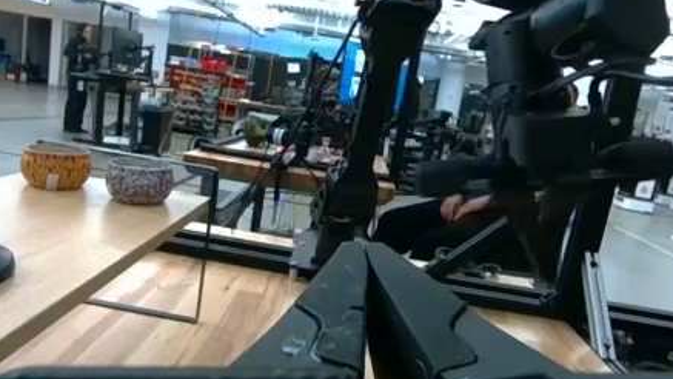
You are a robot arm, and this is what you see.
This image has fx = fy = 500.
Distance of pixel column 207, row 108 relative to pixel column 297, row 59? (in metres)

0.9 m.

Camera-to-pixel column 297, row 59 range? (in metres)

4.4 m.

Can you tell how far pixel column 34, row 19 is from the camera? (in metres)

4.7 m.

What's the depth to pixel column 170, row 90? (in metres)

4.4 m.

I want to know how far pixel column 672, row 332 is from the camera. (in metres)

0.8 m.

